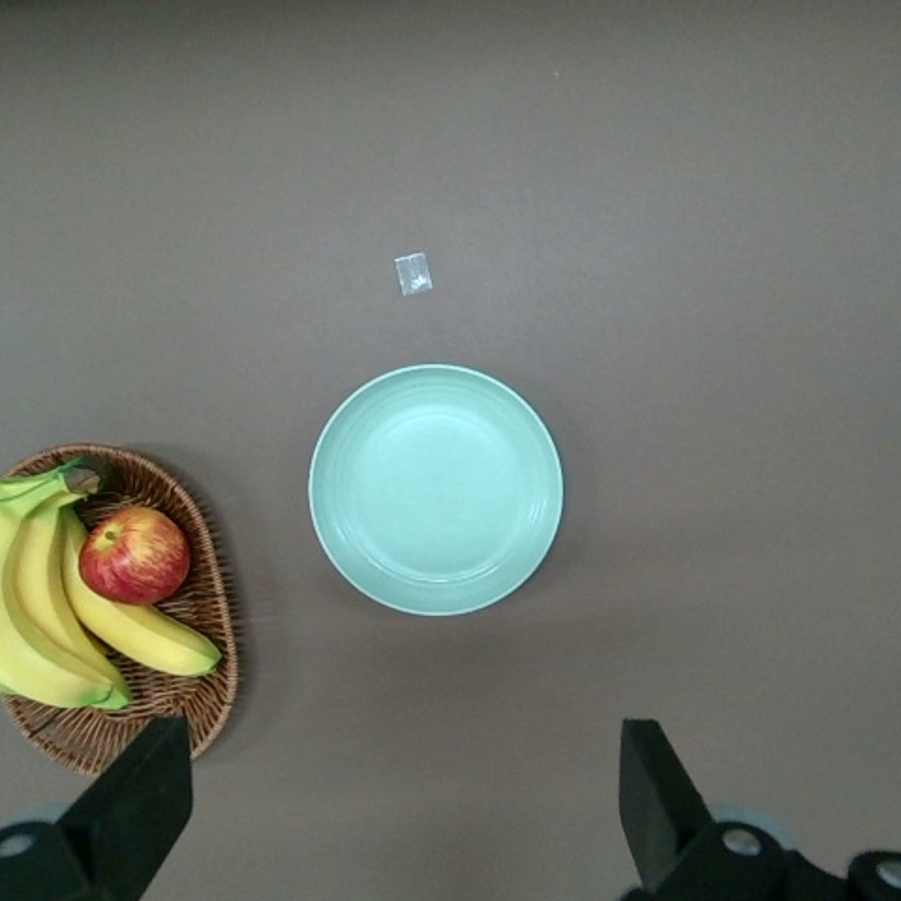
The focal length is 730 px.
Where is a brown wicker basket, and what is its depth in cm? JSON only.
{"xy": [83, 740], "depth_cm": 61.5}
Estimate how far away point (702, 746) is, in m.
0.600
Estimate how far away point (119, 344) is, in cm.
59.5
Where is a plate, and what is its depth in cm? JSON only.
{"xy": [434, 488], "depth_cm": 58.6}
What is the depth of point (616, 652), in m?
0.596
